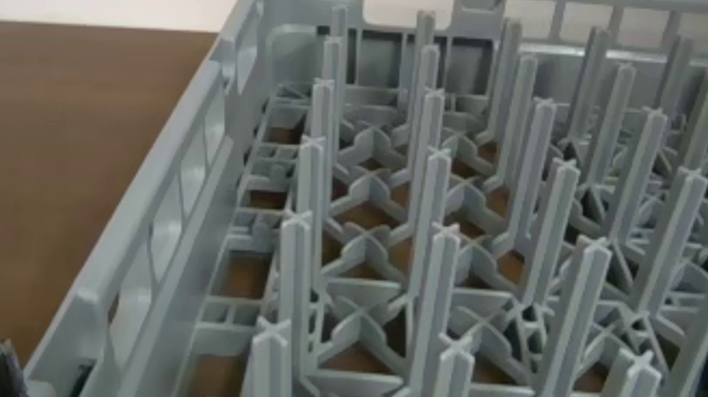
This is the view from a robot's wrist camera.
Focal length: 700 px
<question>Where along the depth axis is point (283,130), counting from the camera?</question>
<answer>approximately 46.0 cm</answer>
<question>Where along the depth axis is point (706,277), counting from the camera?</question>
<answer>approximately 37.0 cm</answer>
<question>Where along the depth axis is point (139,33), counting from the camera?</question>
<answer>approximately 60.9 cm</answer>
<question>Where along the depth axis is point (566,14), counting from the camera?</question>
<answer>approximately 49.9 cm</answer>
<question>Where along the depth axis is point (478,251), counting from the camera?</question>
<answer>approximately 37.1 cm</answer>
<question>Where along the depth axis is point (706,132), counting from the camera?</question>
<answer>approximately 41.7 cm</answer>
